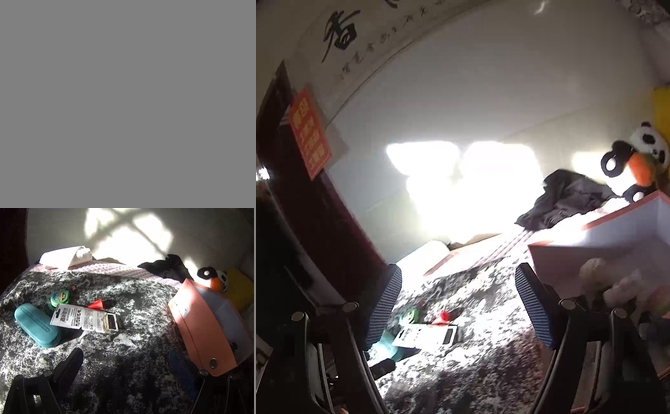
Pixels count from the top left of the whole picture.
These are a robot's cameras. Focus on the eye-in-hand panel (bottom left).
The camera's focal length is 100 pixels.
the teal case located at (x=37, y=325) depth value ... 0.196 m.
the white folded cloth located at (x=63, y=257) camera range ... 0.393 m.
farther one between the pink box located at (x=205, y=335) and the panda plush located at (x=213, y=279) ... The panda plush.
line length the white printed card pack located at (x=84, y=319) to the green round tin located at (x=60, y=298) ... 0.104 m.
